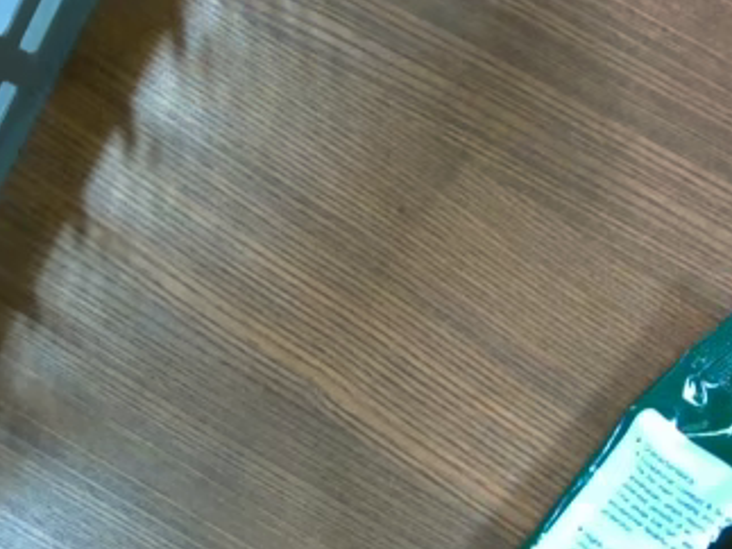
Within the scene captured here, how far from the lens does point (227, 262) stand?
260 mm

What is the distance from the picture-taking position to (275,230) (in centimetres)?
25.9

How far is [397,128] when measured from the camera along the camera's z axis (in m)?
0.257

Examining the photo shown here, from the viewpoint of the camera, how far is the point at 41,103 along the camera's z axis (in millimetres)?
255

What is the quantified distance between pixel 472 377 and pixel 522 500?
0.155 ft

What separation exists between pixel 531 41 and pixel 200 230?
0.426ft

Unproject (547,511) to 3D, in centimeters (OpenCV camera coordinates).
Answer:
(6.4, 8.4, 26.0)

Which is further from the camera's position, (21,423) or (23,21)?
(21,423)

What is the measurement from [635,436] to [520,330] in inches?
2.03

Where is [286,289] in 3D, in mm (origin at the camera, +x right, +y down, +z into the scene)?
(-28, 5, 259)

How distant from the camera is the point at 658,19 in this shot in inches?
9.98

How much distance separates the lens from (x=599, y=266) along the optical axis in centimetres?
25.7

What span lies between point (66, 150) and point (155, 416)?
0.101 m

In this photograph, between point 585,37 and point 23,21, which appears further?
point 585,37

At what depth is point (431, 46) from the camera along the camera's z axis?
0.838 feet

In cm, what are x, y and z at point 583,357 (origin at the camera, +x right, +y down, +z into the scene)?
(7.5, 2.9, 25.8)

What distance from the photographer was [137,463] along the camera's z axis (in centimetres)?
26.3

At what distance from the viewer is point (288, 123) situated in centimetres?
25.7

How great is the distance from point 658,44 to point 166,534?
0.242 metres

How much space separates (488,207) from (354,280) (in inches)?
2.05
